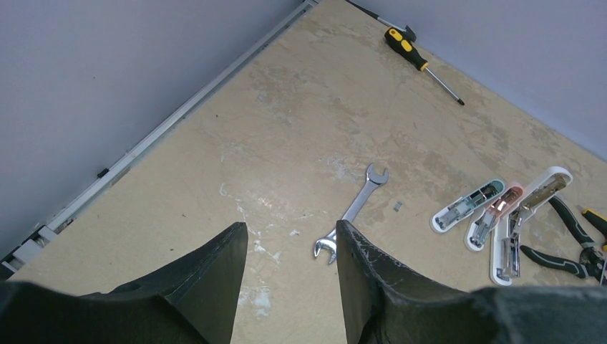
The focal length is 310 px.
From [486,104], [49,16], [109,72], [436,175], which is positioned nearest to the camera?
[49,16]

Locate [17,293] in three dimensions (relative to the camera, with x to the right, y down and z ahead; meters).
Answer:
(-0.032, 0.013, 0.034)

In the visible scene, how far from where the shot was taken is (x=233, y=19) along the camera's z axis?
18.96 inches

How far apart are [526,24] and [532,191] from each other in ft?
0.979

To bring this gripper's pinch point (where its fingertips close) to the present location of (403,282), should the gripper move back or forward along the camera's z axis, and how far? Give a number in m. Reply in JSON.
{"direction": "back", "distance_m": 0.073}

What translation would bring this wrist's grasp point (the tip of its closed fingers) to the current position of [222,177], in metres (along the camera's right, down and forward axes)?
(-0.105, -0.022, 0.260)

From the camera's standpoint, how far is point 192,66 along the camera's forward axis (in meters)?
0.458

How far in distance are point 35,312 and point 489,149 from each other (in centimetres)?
60.6

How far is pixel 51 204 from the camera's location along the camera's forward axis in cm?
36.4

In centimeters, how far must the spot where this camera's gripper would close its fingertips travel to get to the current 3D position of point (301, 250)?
25.1

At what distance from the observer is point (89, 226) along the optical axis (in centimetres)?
35.0

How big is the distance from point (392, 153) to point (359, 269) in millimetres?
418

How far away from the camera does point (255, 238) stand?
1.260 ft

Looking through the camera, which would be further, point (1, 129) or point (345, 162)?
point (345, 162)

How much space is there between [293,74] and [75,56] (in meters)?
0.300

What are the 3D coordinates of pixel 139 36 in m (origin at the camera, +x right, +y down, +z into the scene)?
(-0.190, -0.156, 0.344)

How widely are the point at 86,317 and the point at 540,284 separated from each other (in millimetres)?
556

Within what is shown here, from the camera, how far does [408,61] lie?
0.582m

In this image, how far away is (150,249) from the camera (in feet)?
1.160

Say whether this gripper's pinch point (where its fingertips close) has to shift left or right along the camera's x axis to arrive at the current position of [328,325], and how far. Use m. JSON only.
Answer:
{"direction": "right", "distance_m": 0.032}

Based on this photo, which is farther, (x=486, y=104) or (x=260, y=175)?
(x=486, y=104)

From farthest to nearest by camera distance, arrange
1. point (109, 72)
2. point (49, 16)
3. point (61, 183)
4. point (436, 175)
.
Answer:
point (436, 175) → point (61, 183) → point (109, 72) → point (49, 16)

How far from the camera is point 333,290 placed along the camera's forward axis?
0.376m

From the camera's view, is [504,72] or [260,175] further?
[504,72]

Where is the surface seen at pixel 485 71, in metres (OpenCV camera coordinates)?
(0.348, -0.203, 0.598)

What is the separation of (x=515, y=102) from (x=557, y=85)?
67 millimetres

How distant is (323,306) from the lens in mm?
367
